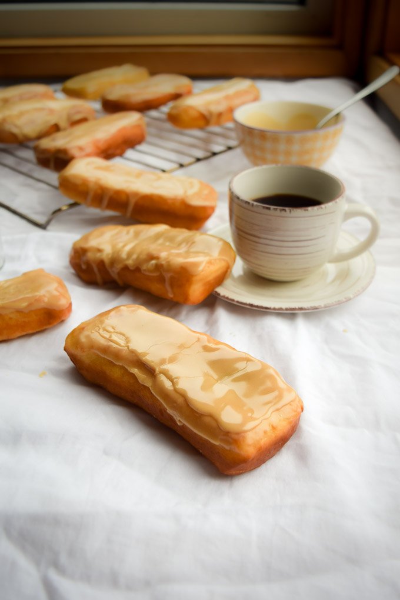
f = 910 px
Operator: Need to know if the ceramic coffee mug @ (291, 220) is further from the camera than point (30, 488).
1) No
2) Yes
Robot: 2)
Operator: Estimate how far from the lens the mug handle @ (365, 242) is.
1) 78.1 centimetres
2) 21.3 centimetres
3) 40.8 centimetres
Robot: 1)
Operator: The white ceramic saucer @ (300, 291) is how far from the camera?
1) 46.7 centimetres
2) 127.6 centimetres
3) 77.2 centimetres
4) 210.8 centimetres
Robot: 3)
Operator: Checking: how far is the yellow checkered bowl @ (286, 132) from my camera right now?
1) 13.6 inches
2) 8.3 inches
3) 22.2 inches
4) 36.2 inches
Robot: 4)
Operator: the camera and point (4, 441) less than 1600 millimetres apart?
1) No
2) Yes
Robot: 2)
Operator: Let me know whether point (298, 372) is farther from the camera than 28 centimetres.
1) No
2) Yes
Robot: 2)
